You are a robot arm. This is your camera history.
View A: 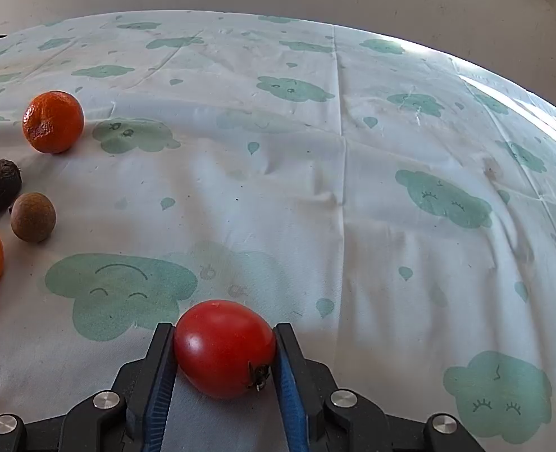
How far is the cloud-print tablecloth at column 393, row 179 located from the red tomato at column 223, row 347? Roughly 6.1 inches
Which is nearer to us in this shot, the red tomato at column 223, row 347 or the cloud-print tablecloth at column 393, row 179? The red tomato
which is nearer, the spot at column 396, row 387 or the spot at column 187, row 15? The spot at column 396, row 387
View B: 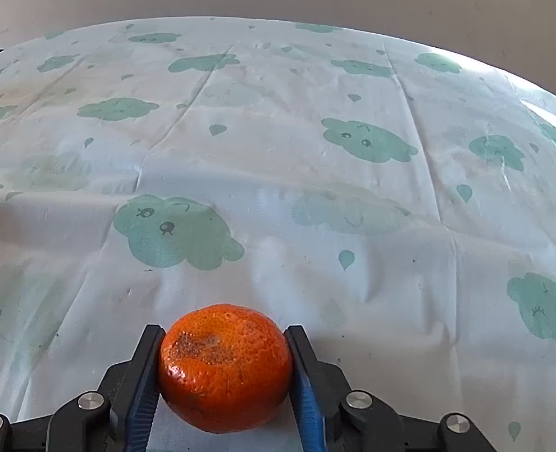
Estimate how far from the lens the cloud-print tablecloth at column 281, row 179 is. Roughly 7.1 inches
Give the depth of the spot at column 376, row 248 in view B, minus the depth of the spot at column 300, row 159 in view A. -1.9 inches
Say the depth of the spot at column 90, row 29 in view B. Roughly 15.9 inches
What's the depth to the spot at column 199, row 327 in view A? Roughly 4.0 inches
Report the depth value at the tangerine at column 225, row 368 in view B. Roughly 3.4 inches
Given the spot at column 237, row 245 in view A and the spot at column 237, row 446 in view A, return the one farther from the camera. The spot at column 237, row 245 in view A
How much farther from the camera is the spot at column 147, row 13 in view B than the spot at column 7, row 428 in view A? 25.6 inches
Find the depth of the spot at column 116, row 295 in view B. Roughly 5.3 inches
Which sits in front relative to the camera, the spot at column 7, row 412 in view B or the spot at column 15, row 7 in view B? The spot at column 7, row 412 in view B
